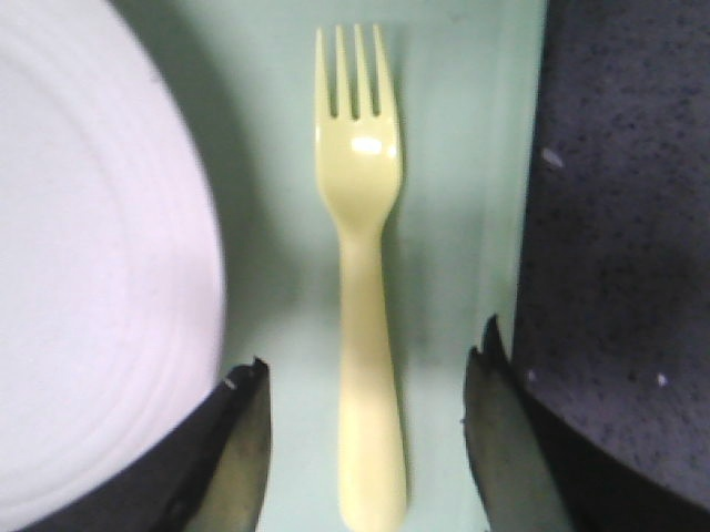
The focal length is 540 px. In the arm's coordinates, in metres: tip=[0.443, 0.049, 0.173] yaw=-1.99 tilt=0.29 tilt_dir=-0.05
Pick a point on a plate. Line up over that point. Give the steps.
Plate: at (112, 304)
Going straight down, the gripper lands at: (381, 341)
Error right in the picture ≈ -0.085 m
Error up in the picture ≈ 0.012 m
Picture right, in the arm's axes = (cos(yaw), sin(yaw)) = (cos(-1.99), sin(-1.99)) = (-0.407, -0.913)
Picture up, in the arm's axes = (-sin(yaw), cos(yaw)) = (0.913, -0.407)
Move = error right × picture right + error up × picture up = -0.085 × (-0.407, -0.913) + 0.012 × (0.913, -0.407) = (0.046, 0.073) m
Goal = tip + move = (0.443, 0.049) + (0.046, 0.073) = (0.489, 0.122) m
Length of the move = √(0.046² + 0.073²) = 0.086 m
Lined up to begin with (within 0.02 m)? 0.086 ≥ 0.02, so no
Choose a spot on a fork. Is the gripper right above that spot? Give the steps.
Fork: at (358, 154)
Going straight down, the gripper lands at: (381, 341)
Error right in the picture ≈ -0.005 m
Error up in the picture ≈ 0.057 m
Picture right, in the arm's axes = (cos(yaw), sin(yaw)) = (cos(-1.99), sin(-1.99)) = (-0.407, -0.913)
Picture up, in the arm's axes = (-sin(yaw), cos(yaw)) = (0.913, -0.407)
Move = error right × picture right + error up × picture up = -0.005 × (-0.407, -0.913) + 0.057 × (0.913, -0.407) = (0.054, -0.019) m
Goal = tip + move = (0.443, 0.049) + (0.054, -0.019) = (0.497, 0.030) m
Length of the move = √(0.054² + (-0.019)²) = 0.057 m
Lined up (within 0.02 m)? 0.057 ≥ 0.02, so no
